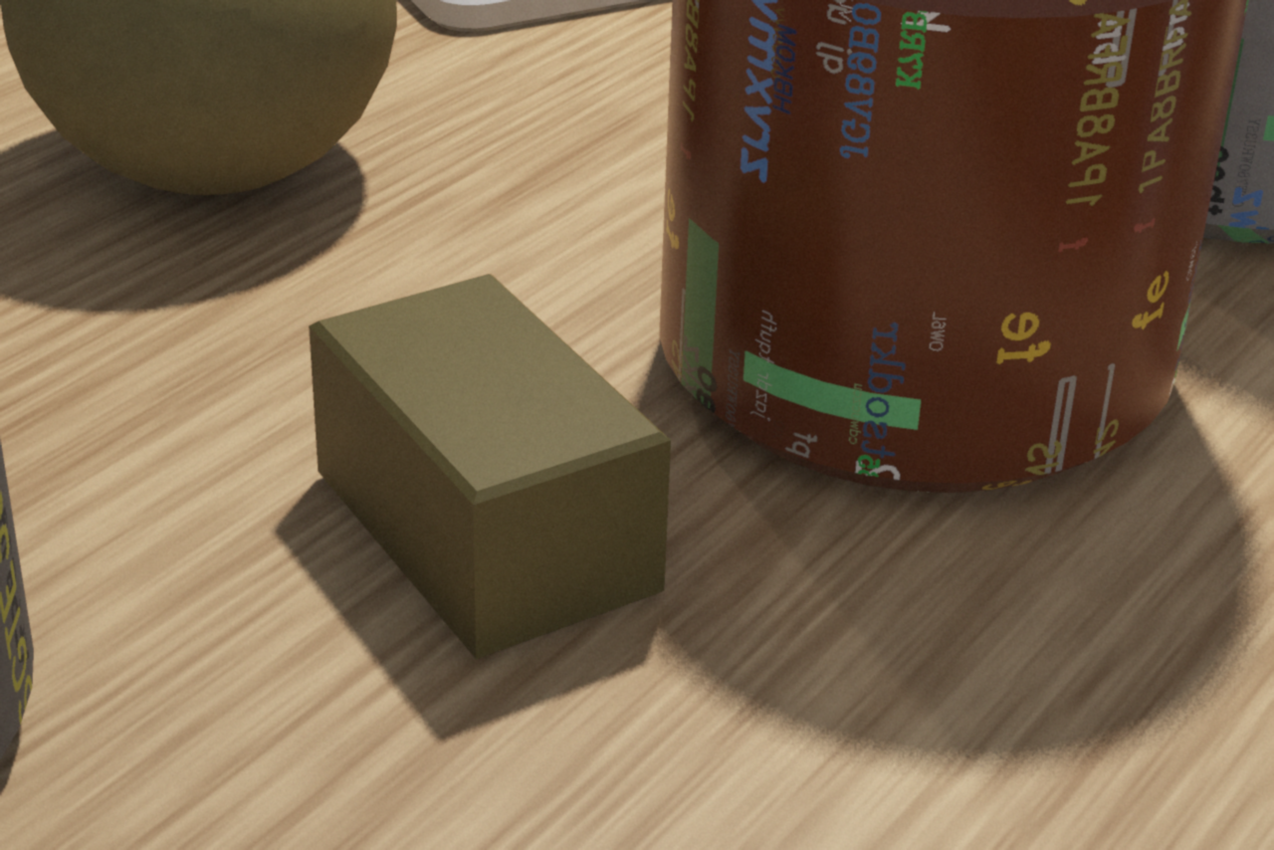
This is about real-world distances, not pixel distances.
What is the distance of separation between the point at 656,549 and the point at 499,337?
0.037 meters

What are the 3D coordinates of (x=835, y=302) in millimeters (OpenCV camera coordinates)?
(27, -17, 309)

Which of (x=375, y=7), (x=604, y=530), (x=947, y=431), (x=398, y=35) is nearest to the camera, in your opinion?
(x=604, y=530)

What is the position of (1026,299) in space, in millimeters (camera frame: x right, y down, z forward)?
(53, -17, 305)

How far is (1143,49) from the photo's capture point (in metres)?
0.289

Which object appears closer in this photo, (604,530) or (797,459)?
(604,530)

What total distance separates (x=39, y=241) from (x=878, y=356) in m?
0.154

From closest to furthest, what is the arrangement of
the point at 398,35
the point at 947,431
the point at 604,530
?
1. the point at 604,530
2. the point at 947,431
3. the point at 398,35

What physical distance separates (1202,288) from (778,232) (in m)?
0.105

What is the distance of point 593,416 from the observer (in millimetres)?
295

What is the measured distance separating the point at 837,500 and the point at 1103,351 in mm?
43

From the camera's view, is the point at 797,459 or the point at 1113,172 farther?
the point at 797,459

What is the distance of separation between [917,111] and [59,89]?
0.151m

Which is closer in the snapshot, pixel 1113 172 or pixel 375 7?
pixel 1113 172

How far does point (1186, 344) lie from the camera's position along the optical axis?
365mm

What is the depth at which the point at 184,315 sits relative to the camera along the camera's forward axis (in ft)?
1.195

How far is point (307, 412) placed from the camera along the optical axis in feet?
1.122

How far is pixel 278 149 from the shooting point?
0.375 m

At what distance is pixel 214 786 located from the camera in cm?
27.4

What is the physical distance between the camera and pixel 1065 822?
273mm

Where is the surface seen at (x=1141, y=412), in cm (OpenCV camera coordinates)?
(7.4, -0.2, 33.0)

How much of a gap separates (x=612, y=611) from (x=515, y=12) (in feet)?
0.619

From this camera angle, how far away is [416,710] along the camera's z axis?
0.287 m
